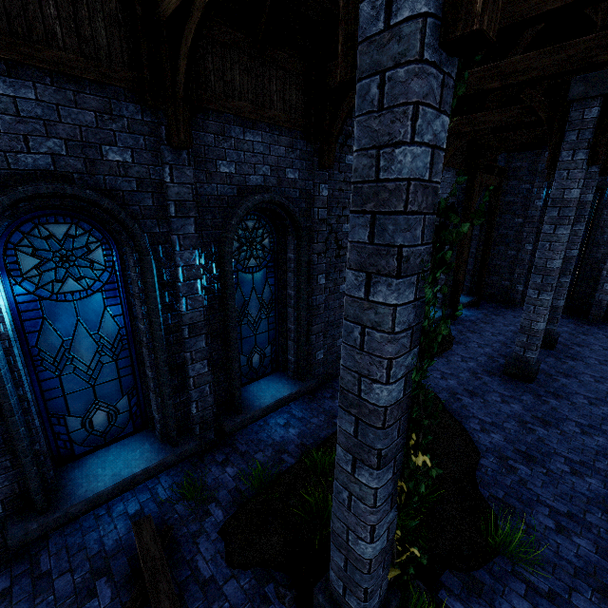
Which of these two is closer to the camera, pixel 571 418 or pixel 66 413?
pixel 66 413

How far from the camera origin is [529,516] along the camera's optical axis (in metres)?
4.69

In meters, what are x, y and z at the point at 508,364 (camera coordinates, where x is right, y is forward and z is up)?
(5.76, 8.55, -1.70)

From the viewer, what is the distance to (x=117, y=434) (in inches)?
201

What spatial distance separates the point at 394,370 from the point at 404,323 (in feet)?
1.19

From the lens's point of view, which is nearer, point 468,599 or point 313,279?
point 468,599

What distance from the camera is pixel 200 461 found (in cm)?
565

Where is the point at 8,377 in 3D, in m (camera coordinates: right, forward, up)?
(-3.41, 3.50, -0.85)

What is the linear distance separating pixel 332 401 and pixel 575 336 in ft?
34.2

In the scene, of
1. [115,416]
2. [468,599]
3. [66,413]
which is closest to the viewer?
[468,599]

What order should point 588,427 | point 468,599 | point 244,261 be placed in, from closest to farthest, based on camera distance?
point 468,599 < point 244,261 < point 588,427

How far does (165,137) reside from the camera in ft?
13.8

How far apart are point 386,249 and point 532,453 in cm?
643

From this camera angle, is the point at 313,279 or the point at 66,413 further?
the point at 313,279

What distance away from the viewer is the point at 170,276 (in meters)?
4.73

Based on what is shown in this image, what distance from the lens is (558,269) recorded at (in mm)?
7535

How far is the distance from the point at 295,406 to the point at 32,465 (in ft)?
15.5

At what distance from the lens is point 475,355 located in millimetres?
9883

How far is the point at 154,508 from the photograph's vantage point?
4750 millimetres

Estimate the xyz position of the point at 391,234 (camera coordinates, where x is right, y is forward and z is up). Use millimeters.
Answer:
(561, 1940, 446)

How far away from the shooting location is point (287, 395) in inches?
263

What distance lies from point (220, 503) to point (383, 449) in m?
3.72

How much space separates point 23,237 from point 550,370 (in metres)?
12.3
